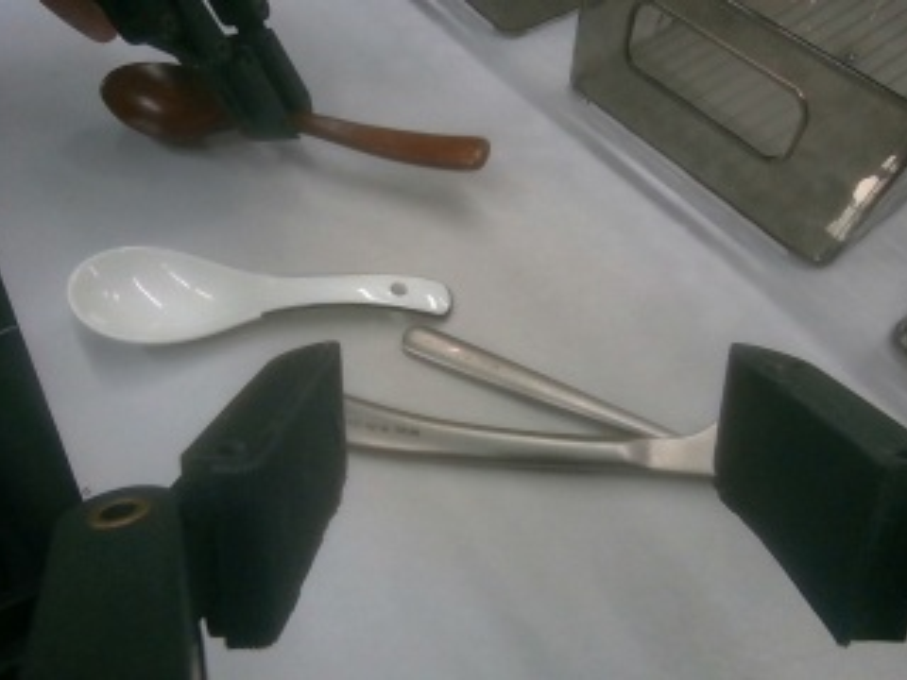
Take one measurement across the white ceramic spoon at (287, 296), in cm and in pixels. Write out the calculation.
Actual size ≈ 13.5 cm
Endpoints: (66, 296), (452, 296)
Apparent size = 452 - 66 = 386 px
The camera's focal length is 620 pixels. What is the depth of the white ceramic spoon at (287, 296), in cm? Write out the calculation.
Distance from the camera = focal length * actual size / apparent size = 620 * 13.5 / 386 = 21.7 cm
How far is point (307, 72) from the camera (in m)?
0.311
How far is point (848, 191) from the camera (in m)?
0.213
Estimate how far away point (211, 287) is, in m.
0.229
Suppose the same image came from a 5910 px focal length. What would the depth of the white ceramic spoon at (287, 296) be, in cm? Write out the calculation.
Distance from the camera = focal length * actual size / apparent size = 5910 * 13.5 / 386 = 206.7 cm
